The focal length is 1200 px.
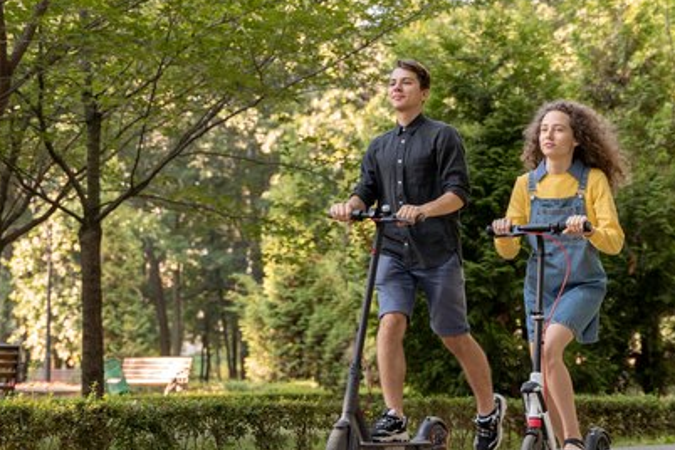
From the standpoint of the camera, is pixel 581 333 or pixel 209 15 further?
pixel 209 15

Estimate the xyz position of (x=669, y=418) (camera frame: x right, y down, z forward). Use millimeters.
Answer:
(3862, 2259, 13942)

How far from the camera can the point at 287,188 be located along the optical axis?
89.9 feet

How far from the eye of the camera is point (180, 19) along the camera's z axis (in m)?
10.4

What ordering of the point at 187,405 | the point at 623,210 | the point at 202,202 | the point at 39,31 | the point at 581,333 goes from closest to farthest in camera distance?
the point at 581,333, the point at 187,405, the point at 39,31, the point at 202,202, the point at 623,210

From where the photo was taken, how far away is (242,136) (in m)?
43.1

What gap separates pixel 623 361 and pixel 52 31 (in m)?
9.84

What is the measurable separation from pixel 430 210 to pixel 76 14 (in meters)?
5.30

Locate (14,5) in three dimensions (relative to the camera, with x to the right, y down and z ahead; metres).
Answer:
(-2.54, -1.72, 9.40)

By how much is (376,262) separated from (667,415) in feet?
27.3

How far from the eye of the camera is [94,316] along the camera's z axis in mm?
13151

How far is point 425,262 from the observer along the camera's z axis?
22.4 ft

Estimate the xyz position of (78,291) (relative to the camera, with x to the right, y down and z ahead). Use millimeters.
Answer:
(-8535, 2182, 39380)

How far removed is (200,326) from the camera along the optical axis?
5848 cm

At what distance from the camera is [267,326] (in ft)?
110

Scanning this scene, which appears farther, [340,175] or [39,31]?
[340,175]

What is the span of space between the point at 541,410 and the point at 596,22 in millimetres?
13599

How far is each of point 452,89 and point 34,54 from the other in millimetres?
5767

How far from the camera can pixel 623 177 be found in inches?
273

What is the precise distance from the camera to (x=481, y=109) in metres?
15.0

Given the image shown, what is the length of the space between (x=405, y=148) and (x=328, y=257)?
22698 millimetres

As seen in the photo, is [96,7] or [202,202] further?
[202,202]

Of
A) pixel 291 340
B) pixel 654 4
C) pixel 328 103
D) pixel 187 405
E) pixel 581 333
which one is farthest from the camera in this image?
pixel 291 340
